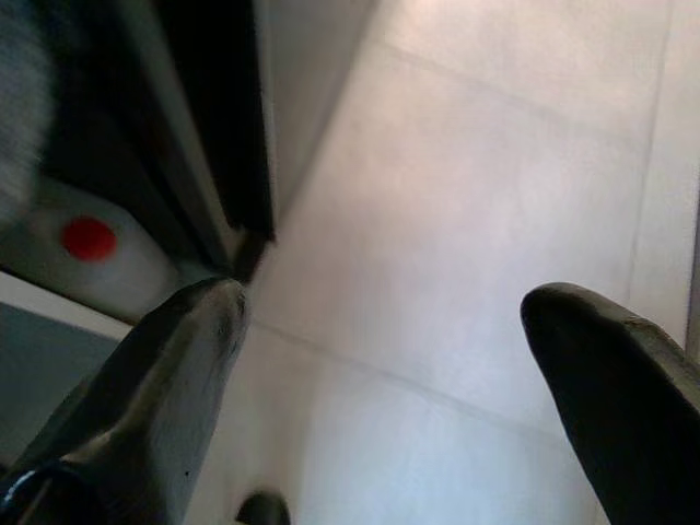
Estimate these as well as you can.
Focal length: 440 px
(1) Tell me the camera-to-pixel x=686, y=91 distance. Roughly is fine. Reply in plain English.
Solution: The estimated depth of pixel x=686, y=91 from the camera is 92 cm.
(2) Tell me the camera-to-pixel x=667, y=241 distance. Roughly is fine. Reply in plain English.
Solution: The camera sees pixel x=667, y=241 at a depth of 82 cm.
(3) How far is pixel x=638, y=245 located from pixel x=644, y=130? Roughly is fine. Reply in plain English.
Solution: A string stretched from pixel x=638, y=245 to pixel x=644, y=130 would measure 25 cm.
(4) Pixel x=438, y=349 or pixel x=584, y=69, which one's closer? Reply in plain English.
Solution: Of pixel x=584, y=69 and pixel x=438, y=349, the one in front from the camera's view is pixel x=438, y=349.
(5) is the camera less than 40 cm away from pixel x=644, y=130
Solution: no
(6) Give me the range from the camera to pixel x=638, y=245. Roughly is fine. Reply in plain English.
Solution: Measured from the camera, pixel x=638, y=245 is 81 cm away.
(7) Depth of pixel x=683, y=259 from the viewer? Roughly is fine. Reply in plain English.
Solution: The camera sees pixel x=683, y=259 at a depth of 82 cm.
